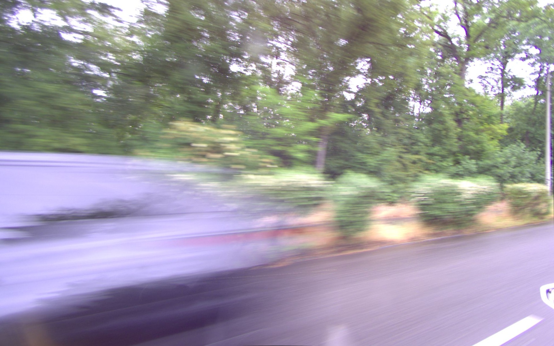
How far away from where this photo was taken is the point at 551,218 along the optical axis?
1166 centimetres

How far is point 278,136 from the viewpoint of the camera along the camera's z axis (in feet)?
43.4

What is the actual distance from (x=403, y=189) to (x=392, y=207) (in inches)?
178

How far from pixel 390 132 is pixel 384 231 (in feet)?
38.1

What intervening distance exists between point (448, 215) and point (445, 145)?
1519 cm

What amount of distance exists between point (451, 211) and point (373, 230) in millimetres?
2729

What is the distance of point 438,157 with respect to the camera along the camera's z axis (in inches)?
888

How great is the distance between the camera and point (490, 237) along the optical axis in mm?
7675

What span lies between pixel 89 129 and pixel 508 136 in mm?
43868

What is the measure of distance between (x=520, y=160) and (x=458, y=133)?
5.51m

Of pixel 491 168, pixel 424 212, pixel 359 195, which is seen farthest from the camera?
pixel 491 168

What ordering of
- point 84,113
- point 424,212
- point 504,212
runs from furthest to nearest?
point 84,113, point 504,212, point 424,212

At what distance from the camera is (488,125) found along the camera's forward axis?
22.6 metres

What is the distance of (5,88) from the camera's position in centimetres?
996

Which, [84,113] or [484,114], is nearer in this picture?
[84,113]

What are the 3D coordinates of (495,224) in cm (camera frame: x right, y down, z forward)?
(728, 158, 953)

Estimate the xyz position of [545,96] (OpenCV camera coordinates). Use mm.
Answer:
(26023, -7387, 27746)

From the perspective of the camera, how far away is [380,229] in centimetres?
719

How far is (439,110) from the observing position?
2082 centimetres

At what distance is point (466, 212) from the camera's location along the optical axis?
28.9 feet

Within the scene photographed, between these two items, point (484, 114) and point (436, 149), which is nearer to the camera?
point (436, 149)

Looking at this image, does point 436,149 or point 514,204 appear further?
point 436,149

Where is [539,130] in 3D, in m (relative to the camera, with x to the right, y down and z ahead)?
(25.64, -4.26, 28.00)
